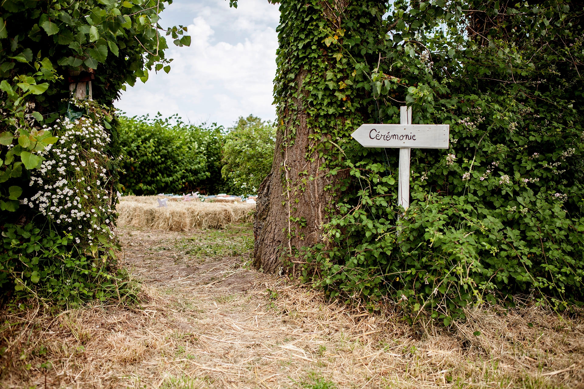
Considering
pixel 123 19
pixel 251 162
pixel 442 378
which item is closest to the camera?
pixel 442 378

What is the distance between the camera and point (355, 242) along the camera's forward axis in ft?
9.77

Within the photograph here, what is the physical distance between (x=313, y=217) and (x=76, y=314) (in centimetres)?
206

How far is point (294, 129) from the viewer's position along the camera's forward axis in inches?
133

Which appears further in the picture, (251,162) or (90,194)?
(251,162)

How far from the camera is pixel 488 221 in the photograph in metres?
2.60

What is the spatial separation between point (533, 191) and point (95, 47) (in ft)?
12.6

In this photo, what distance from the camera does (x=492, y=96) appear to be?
3.27 metres

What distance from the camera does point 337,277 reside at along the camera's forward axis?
9.07ft

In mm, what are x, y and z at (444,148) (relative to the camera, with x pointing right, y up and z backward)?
(1256, 383, -2742)

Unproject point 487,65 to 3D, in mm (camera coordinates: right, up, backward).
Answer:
(1949, 1285, -3309)

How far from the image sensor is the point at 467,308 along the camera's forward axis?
2.54 metres

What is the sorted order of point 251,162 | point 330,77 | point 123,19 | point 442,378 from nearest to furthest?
point 442,378
point 123,19
point 330,77
point 251,162

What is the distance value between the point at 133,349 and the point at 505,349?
250 centimetres

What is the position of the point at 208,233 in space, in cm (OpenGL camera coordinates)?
(-166, -78, -659)

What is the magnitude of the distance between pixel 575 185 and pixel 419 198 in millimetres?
1511

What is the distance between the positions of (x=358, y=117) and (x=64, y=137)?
8.15ft

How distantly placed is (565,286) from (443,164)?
1.39 meters

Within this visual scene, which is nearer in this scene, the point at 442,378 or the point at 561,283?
the point at 442,378

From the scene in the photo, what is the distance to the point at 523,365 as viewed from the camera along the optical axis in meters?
2.10

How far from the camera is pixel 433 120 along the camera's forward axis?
3.07 m

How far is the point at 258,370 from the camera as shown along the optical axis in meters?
2.10

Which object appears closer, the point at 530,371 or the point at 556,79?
the point at 530,371
